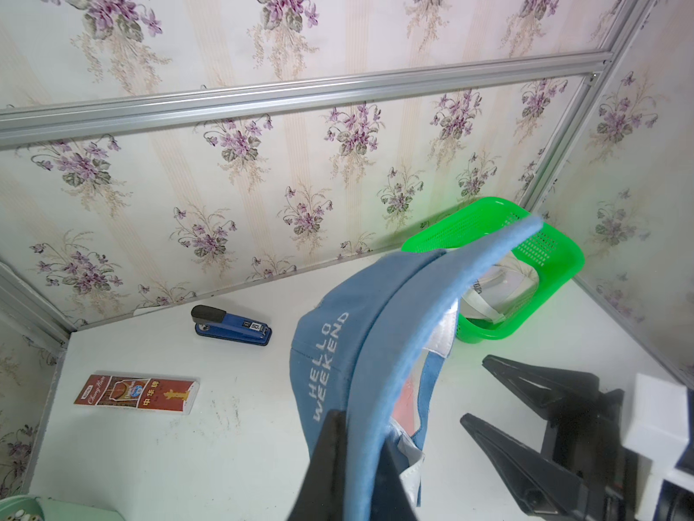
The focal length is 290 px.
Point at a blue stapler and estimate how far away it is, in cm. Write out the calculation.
Pixel: (231, 324)
Endpoints: (191, 317), (270, 337)
Apparent span = sqrt((270 - 191)**2 + (337 - 317)**2) = 81 px
True span ~ 15.2 cm
Distance = focal length * true span / apparent span = 290 * 15.2 / 81 = 54.4 cm
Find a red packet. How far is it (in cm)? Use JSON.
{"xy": [137, 392], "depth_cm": 51.1}
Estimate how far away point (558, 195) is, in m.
0.821
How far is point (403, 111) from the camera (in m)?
0.581
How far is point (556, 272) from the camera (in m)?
0.670
